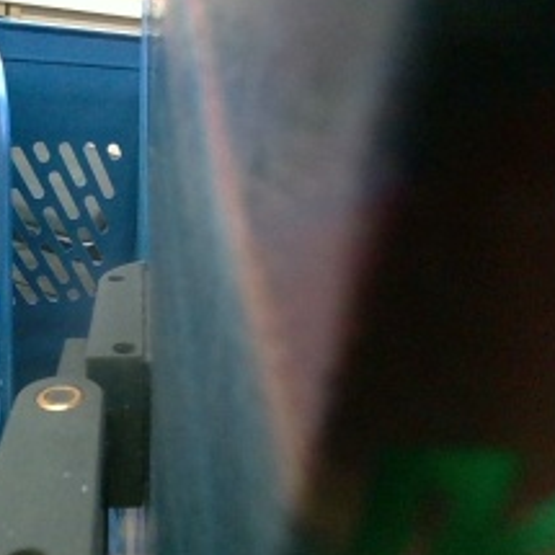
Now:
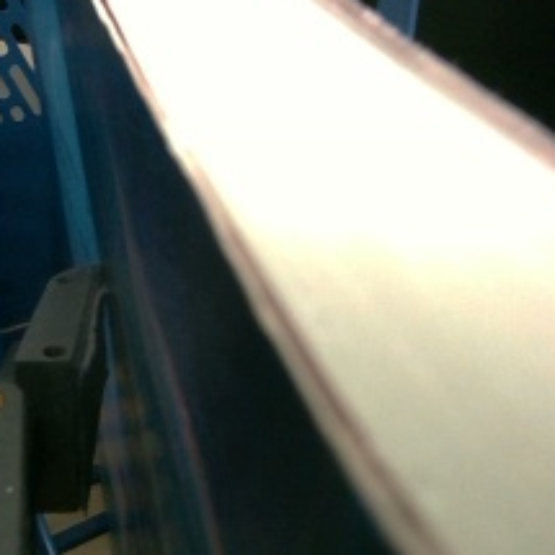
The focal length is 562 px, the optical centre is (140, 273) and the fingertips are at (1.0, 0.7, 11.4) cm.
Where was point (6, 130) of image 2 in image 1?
[61, 306]
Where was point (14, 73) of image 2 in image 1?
[72, 263]
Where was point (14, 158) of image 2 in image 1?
[64, 325]
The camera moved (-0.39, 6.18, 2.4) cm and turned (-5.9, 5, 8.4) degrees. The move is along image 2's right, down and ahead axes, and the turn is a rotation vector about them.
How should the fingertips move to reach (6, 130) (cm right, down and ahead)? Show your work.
In image 1: (61, 306)
Lens distortion: small
Without the rotation = (61, 306) rotated by (5.9, -5, -8.4) degrees = (12, 263)
Shift in y = 263 - 130 = 133 px
Pixels from centre = 263 - 273 = -10 px
Depth = (focal length * move down - pixels from centre * move ahead) / shift = (562 * 6.18 - (-10) * 2.4) / 133 = (3473.16 - (-24)) / 133 = 3497.16 / 133 = 26.3 cm
Right of the camera = (x - centre x) * depth / focal length = (6 - 140) * 26.3 / 562 = -6.3 cm
Down from the camera = (y - centre y) * depth / focal length = (130 - 273) * 26.3 / 562 = -6.7 cm
Offset = (right, down, depth) - fingertips = (-6.3, -6.7, 26.3) - (1.0, 0.7, 11.4) = (-7.3, -7.4, 14.9) cm
If I closed now, would that point be between the fingertips? no
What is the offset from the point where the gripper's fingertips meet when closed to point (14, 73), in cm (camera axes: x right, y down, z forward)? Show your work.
In image 1: (72, 263)
Lens distortion: small
Without the rotation = (72, 263) rotated by (5.9, -5, -8.4) degrees = (16, 218)
Shift in y = 218 - 73 = 145 px
Pixels from centre = 218 - 273 = -55 px
Depth = (focal length * move down - pixels from centre * move ahead) / shift = (562 * 6.18 - (-55) * 2.4) / 145 = (3473.16 - (-132)) / 145 = 3605.16 / 145 = 24.9 cm
Right of the camera = (x - centre x) * depth / focal length = (14 - 140) * 24.9 / 562 = -5.6 cm
Down from the camera = (y - centre y) * depth / focal length = (73 - 273) * 24.9 / 562 = -8.9 cm
Offset = (right, down, depth) - fingertips = (-5.6, -8.9, 24.9) - (1.0, 0.7, 11.4) = (-6.6, -9.6, 13.5) cm
If I closed now, would that point be between the fingertips? no
